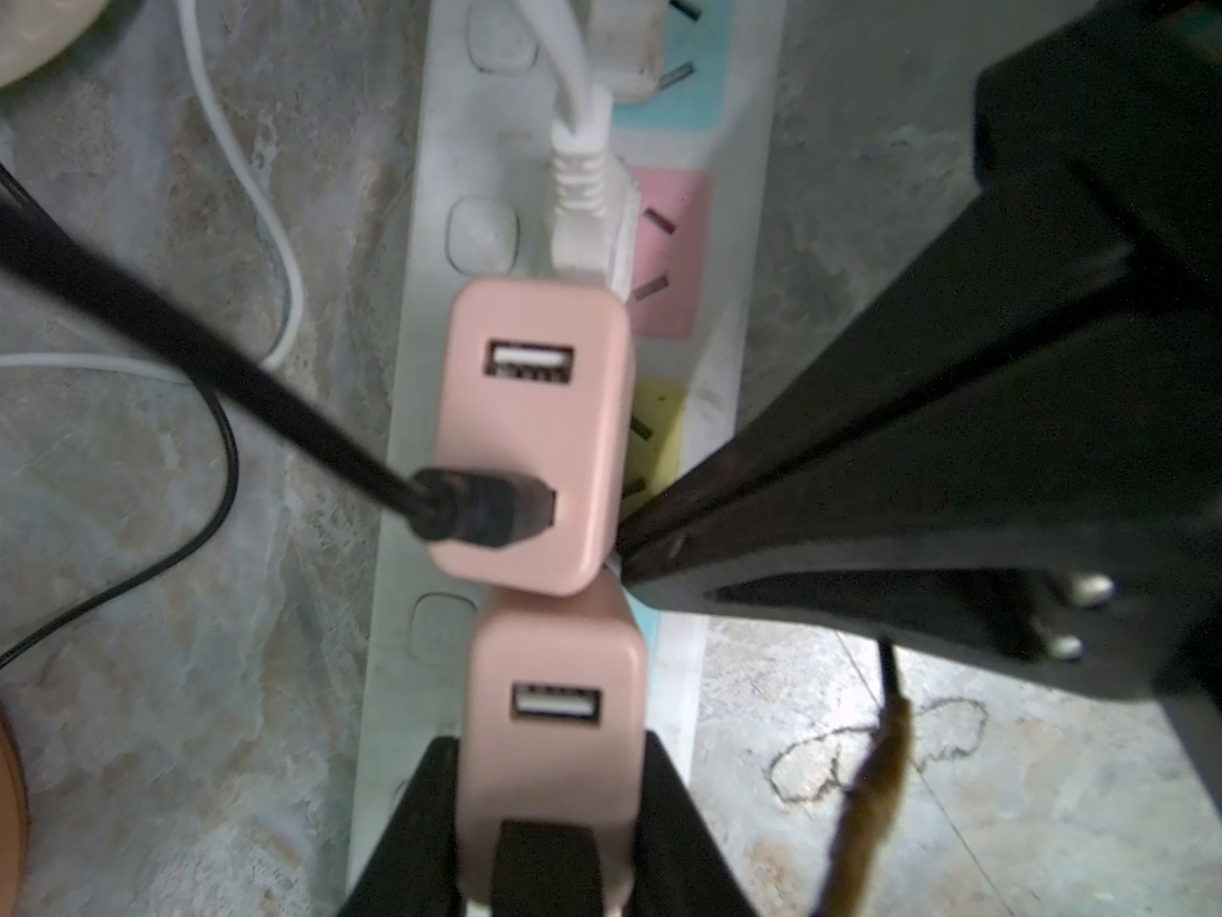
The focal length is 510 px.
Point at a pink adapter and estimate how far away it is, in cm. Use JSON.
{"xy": [559, 654], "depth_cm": 6.7}
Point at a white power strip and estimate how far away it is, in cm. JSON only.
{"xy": [691, 141], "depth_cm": 10.3}
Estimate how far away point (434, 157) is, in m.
0.11
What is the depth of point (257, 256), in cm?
14.7
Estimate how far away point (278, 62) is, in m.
0.14
